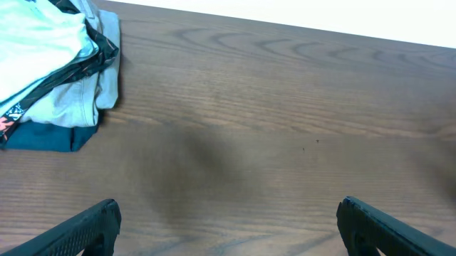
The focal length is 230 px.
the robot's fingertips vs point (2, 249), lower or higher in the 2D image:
Higher.
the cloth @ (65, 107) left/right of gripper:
Left.
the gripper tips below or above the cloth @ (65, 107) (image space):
Below.
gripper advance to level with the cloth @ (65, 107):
0.23m.
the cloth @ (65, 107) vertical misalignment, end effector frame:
Down 0.04m.
